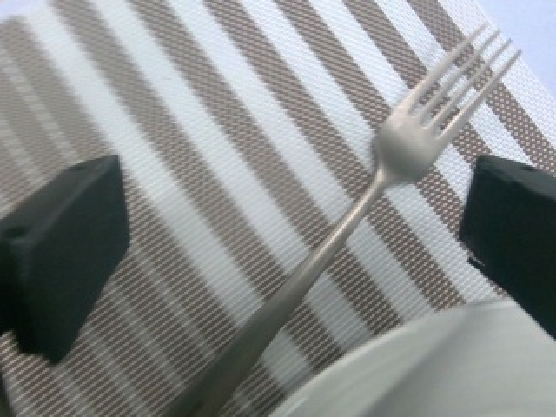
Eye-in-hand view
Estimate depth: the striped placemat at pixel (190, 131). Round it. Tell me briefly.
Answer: About 13 cm from the camera.
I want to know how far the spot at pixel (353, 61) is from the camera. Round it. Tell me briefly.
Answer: Roughly 14 cm from the viewpoint.
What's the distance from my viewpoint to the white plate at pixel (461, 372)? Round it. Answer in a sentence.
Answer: Its depth is about 10 cm.
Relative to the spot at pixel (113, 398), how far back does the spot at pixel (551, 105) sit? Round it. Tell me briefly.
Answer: by 4 cm
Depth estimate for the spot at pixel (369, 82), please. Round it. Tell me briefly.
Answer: Looks like 14 cm.
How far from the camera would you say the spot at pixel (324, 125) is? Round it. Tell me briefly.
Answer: Around 14 cm.
